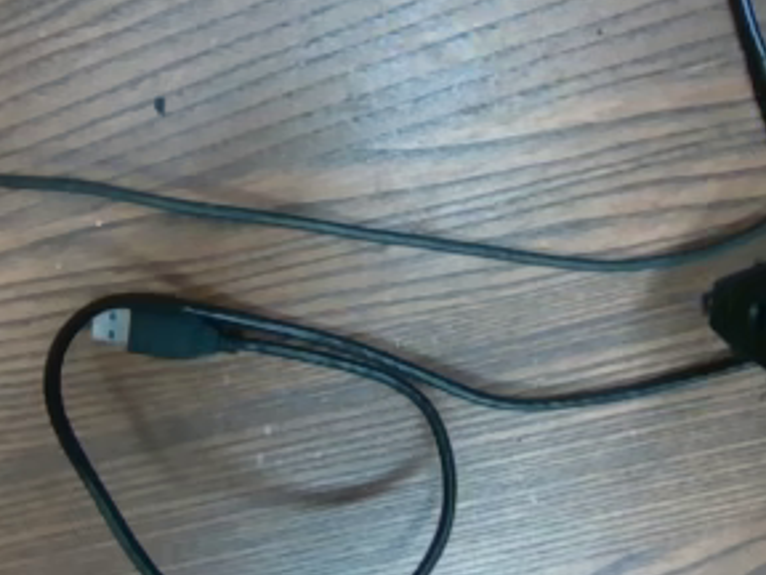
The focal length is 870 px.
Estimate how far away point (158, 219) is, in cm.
28.0
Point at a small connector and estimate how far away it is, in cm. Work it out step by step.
Location: (158, 331)
Edges: (91, 332), (216, 332)
Size in pixels = 216 - 91 = 125 px
Physical size ~ 4.2 cm
Distance = focal length * physical size / size in pixels = 870 * 4.2 / 125 = 29.2 cm
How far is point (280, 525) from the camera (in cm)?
30.8
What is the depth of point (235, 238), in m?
0.283
